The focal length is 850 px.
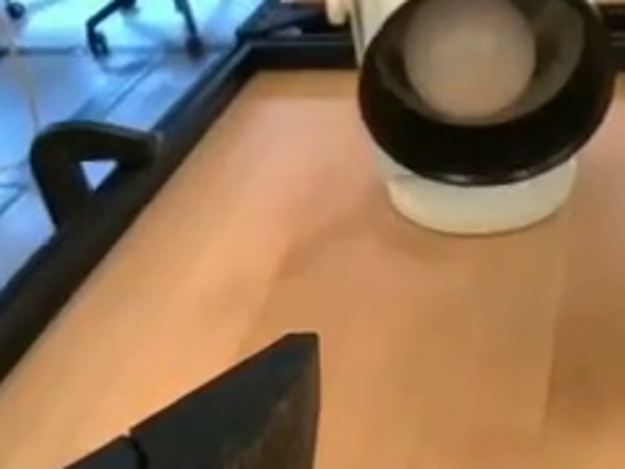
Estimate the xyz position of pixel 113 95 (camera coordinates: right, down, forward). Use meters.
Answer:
(-0.624, -0.448, 2.799)

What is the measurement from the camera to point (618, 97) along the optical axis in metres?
0.512

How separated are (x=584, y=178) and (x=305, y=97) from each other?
0.690ft

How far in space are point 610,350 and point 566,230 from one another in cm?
8.7

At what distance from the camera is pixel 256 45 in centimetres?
62.8

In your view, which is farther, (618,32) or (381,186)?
(618,32)

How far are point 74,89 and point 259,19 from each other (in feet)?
7.767

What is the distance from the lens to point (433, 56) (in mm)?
362

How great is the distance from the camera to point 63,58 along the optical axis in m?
3.140

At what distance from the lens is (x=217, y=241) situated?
1.513ft

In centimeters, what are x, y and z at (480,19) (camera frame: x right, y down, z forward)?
(7.2, -9.2, 35.0)

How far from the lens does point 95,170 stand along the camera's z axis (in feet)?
1.756

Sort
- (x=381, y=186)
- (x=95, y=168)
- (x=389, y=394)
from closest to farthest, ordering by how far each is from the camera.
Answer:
(x=389, y=394) < (x=381, y=186) < (x=95, y=168)

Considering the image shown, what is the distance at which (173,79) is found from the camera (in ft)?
9.260

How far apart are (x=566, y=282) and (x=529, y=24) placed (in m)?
0.120

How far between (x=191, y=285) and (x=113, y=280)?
0.144 feet

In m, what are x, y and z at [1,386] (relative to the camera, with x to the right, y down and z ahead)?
(-0.136, 0.067, 0.396)

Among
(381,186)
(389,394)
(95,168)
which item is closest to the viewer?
(389,394)

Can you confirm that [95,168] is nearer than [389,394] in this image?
No

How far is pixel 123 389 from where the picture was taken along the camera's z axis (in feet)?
1.250

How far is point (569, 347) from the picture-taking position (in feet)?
1.152

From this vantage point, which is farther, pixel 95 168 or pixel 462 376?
pixel 95 168

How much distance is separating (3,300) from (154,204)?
10.7 centimetres
